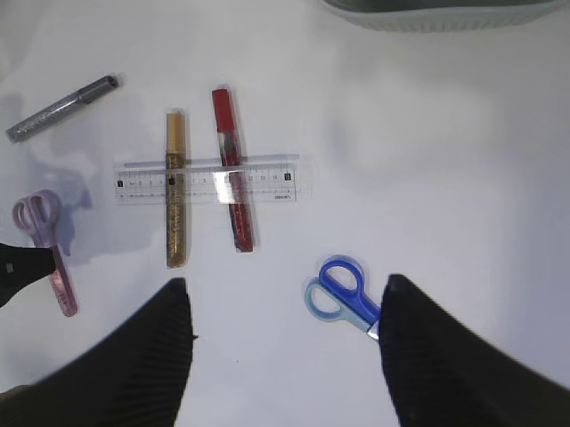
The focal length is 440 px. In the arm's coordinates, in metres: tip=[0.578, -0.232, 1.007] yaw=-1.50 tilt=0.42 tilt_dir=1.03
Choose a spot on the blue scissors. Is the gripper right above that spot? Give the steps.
Blue scissors: pixel (357, 310)
Going straight down, the gripper lands at: (378, 180)
Offset right in the picture ≈ -0.010 m
Offset up in the picture ≈ -0.099 m
Picture right, in the arm's axes = (cos(yaw), sin(yaw)) = (cos(-1.50), sin(-1.50)) = (0.071, -0.997)
Picture up, in the arm's axes = (-sin(yaw), cos(yaw)) = (0.997, 0.071)
Move = offset right × picture right + offset up × picture up = -0.010 × (0.071, -0.997) + (-0.099) × (0.997, 0.071) = (-0.099, 0.003) m
New position = tip + move = (0.578, -0.232) + (-0.099, 0.003) = (0.479, -0.229) m
Length of the move = √((-0.099)² + 0.003²) = 0.099 m
Lined up (within 0.02 m)? 0.099 ≥ 0.02, so no
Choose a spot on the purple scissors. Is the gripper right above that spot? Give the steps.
Purple scissors: pixel (36, 211)
Going straight down, the gripper lands at: (378, 180)
Offset right in the picture ≈ -0.323 m
Offset up in the picture ≈ -0.045 m
Picture right, in the arm's axes = (cos(yaw), sin(yaw)) = (cos(-1.50), sin(-1.50)) = (0.071, -0.997)
Picture up, in the arm's axes = (-sin(yaw), cos(yaw)) = (0.997, 0.071)
Move = offset right × picture right + offset up × picture up = -0.323 × (0.071, -0.997) + (-0.045) × (0.997, 0.071) = (-0.068, 0.319) m
New position = tip + move = (0.578, -0.232) + (-0.068, 0.319) = (0.510, 0.087) m
Length of the move = √((-0.068)² + 0.319²) = 0.326 m
Lined up (within 0.02 m)? 0.326 ≥ 0.02, so no
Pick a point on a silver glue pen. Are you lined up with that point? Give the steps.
Silver glue pen: pixel (69, 104)
Going straight down, the gripper lands at: (378, 180)
Offset right in the picture ≈ -0.269 m
Offset up in the picture ≈ 0.055 m
Picture right, in the arm's axes = (cos(yaw), sin(yaw)) = (cos(-1.50), sin(-1.50)) = (0.071, -0.997)
Picture up, in the arm's axes = (-sin(yaw), cos(yaw)) = (0.997, 0.071)
Move = offset right × picture right + offset up × picture up = -0.269 × (0.071, -0.997) + 0.055 × (0.997, 0.071) = (0.036, 0.272) m
New position = tip + move = (0.578, -0.232) + (0.036, 0.272) = (0.614, 0.040) m
Length of the move = √(0.036² + 0.272²) = 0.274 m
Lined up (within 0.02 m)? 0.274 ≥ 0.02, so no
